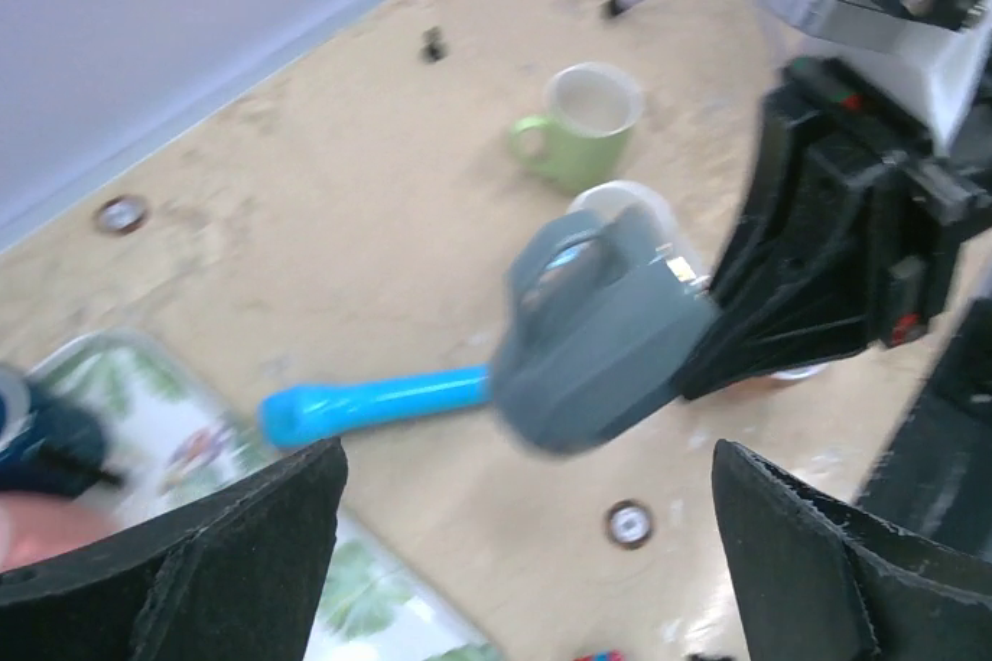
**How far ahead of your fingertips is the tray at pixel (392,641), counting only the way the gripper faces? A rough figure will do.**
6 centimeters

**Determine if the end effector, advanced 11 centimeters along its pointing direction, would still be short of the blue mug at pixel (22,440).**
yep

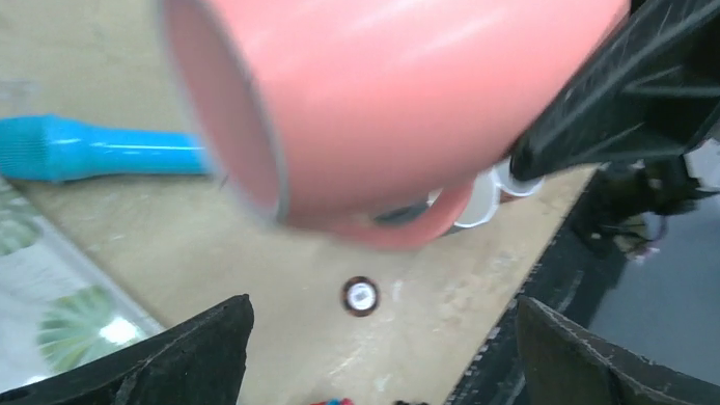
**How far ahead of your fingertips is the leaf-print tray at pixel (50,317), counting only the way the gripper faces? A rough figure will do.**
8 centimeters

